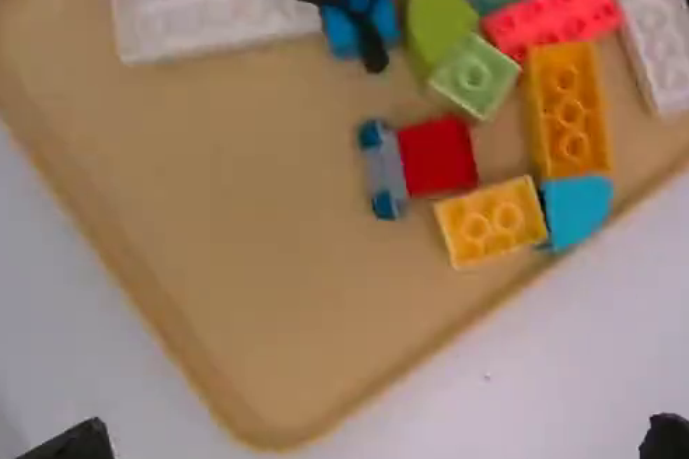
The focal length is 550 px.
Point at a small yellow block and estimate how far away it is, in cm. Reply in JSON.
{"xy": [489, 224], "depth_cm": 26.0}
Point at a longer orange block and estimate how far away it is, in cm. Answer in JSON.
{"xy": [567, 111], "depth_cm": 26.4}
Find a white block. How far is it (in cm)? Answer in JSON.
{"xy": [668, 48], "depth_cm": 27.5}
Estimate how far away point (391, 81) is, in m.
0.279
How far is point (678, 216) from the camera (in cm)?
29.2
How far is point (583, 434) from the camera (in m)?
0.290
